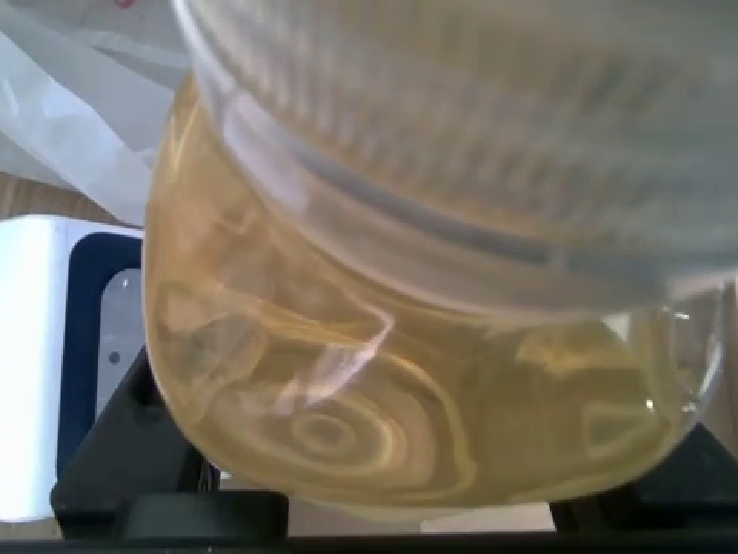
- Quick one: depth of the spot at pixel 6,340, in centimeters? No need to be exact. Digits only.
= 15
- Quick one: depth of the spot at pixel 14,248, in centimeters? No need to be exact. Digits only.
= 16
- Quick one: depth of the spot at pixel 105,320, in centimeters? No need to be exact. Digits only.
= 17
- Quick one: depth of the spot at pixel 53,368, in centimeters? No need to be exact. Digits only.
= 16
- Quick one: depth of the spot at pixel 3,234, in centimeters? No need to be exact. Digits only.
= 16
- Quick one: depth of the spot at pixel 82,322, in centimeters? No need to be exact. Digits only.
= 17
